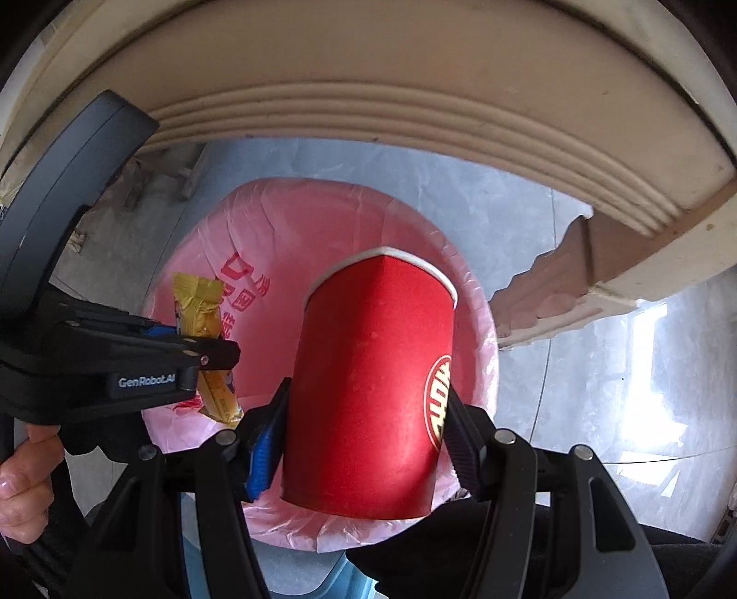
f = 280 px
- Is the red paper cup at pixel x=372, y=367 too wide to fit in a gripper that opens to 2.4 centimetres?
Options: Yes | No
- Yes
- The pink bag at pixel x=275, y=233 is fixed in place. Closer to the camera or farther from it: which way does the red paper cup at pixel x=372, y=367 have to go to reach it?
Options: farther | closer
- farther
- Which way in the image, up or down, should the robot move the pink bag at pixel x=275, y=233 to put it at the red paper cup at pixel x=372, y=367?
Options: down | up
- down
